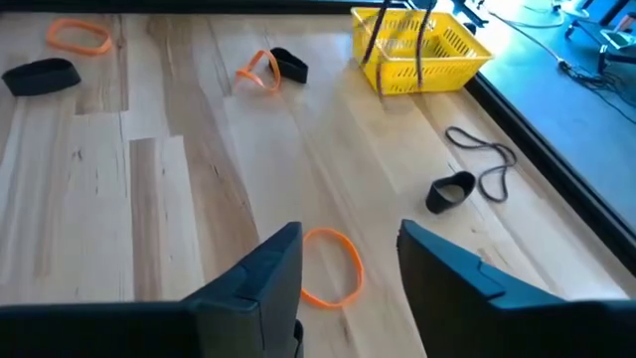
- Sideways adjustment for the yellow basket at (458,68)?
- Looks like 14.9 cm to the right.
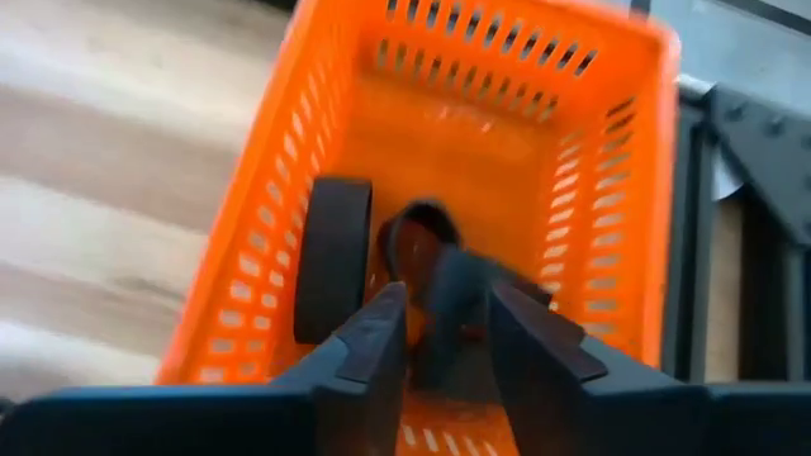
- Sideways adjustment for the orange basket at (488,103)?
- Looks like 2.0 cm to the right.
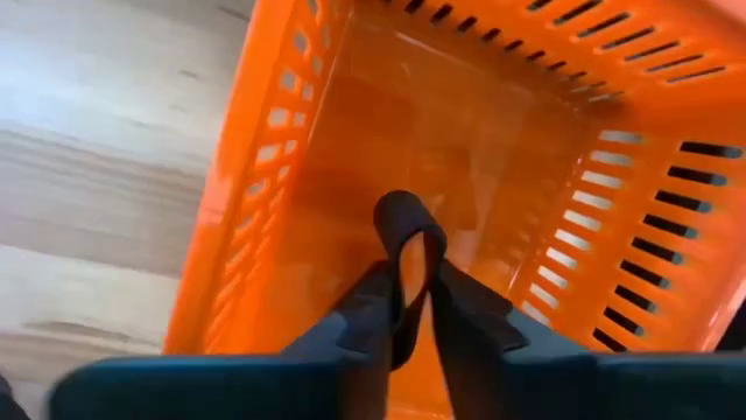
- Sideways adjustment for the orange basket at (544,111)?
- Looks like 4.2 cm to the right.
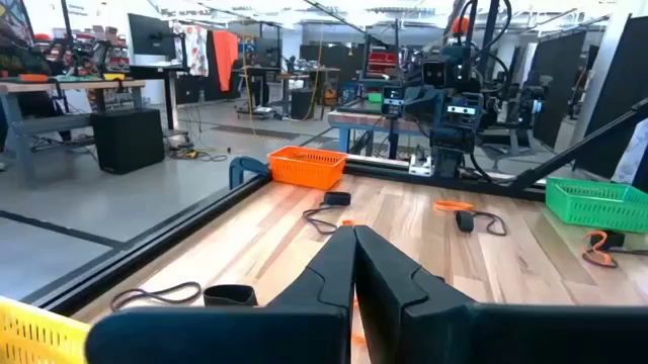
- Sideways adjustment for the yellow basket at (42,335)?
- Looks like 21.9 cm to the left.
